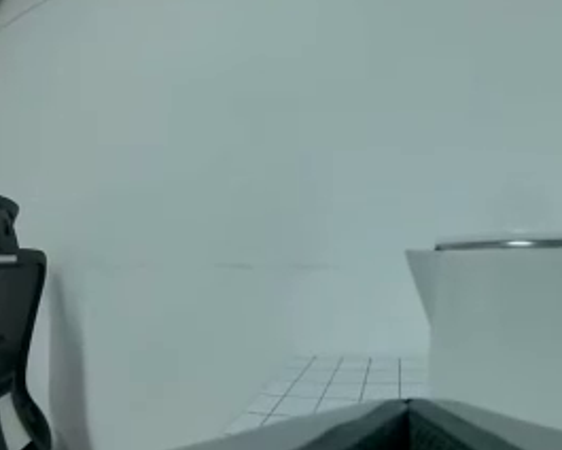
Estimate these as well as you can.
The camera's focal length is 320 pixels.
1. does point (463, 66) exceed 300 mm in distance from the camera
yep
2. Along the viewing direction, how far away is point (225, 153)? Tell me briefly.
The camera sees point (225, 153) at a depth of 830 mm.
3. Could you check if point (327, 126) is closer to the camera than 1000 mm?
yep
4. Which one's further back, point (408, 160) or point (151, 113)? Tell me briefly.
From the camera's viewpoint, the farther of point (408, 160) and point (151, 113) is point (151, 113).
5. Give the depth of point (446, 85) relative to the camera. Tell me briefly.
Point (446, 85) has a depth from the camera of 680 mm.
